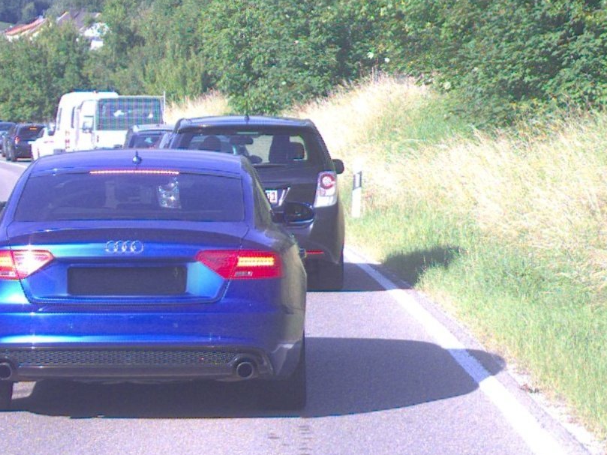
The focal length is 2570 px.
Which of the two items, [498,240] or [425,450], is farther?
[498,240]

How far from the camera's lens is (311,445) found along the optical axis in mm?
12405

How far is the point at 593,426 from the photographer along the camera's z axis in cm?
1337

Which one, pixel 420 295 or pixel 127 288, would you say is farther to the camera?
pixel 420 295

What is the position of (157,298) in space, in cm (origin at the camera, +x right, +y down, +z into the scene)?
(-71, 35, 1268)

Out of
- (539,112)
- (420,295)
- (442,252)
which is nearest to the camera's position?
(420,295)

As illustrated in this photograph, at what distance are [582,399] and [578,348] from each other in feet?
7.22

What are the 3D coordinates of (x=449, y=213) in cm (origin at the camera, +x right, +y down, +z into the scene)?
(185, -18, 3262)

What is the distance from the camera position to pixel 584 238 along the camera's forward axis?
2464 cm

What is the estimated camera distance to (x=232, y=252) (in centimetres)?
1275

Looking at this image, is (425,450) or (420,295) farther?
(420,295)

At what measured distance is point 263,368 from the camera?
12872mm

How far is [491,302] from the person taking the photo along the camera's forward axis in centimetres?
2040

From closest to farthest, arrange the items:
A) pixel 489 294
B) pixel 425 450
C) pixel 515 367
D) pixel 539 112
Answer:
1. pixel 425 450
2. pixel 515 367
3. pixel 489 294
4. pixel 539 112

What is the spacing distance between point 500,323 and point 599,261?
5443 mm

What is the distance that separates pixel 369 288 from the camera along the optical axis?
24138mm

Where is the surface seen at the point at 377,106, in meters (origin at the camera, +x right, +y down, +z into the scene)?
(2.20, -3.60, 76.87)

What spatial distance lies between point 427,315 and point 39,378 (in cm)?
840

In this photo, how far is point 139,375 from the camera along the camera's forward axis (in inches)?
495

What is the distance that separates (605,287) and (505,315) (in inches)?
89.8

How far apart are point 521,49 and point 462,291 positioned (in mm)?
25142

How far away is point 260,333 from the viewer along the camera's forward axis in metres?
12.7

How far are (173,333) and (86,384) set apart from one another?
1.86 ft
